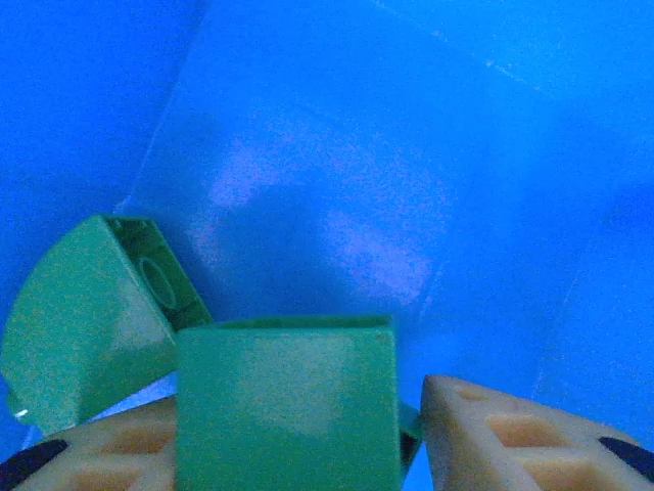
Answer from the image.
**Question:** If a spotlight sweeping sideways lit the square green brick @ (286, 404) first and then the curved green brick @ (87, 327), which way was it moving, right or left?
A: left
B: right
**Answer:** A

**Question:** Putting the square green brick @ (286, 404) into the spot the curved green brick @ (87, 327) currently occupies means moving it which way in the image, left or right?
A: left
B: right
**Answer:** A

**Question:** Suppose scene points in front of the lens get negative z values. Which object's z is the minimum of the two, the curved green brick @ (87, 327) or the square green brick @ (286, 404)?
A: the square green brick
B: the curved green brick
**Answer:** B

